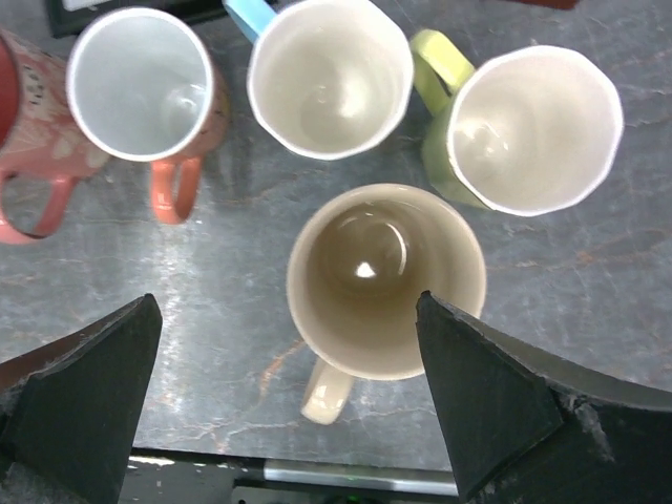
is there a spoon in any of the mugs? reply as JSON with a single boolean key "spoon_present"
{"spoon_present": false}
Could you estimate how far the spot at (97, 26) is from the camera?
The distance between the camera and the spot at (97, 26) comes out to 23.2cm.
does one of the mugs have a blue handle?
Yes, a light blue one.
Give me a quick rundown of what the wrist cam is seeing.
The camera looks down on several mugs standing on a dark grey, marbled surface. A beige mug sits between the two dark gripper fingers, with mugs that have blue, yellow-green and orange-red handles further up. A reddish mug is partly cut off at the left edge.
